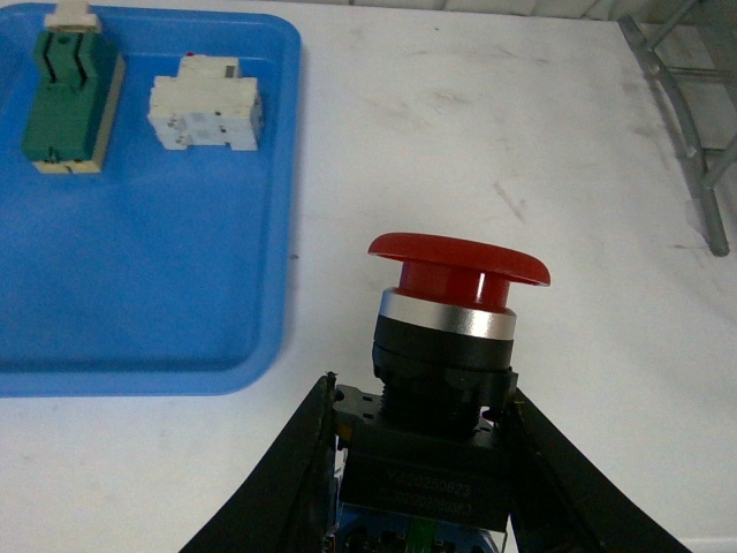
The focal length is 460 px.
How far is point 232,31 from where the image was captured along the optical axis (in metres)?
0.40

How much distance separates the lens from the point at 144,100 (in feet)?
1.25

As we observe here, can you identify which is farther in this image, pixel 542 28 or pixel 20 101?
pixel 542 28

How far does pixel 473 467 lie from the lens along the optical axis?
0.08 meters

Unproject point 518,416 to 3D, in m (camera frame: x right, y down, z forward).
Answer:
(0.028, 0.025, 0.085)

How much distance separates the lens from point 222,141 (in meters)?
0.36

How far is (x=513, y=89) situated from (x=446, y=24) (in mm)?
104

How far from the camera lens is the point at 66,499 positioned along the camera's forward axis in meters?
0.26

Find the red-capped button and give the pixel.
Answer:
(458, 259)

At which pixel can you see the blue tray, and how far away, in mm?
(174, 307), 308 mm

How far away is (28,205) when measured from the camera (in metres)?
0.34

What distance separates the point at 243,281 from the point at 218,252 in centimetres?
3.0

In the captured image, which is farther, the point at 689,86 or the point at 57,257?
the point at 689,86

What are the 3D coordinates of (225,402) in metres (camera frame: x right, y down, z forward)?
(-0.089, 0.074, 0.285)

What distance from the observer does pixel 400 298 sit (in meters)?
0.09

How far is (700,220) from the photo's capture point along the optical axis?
0.38 meters

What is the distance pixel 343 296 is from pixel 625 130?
1.015 ft

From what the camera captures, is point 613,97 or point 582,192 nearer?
point 582,192

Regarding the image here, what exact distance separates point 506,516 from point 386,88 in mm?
402
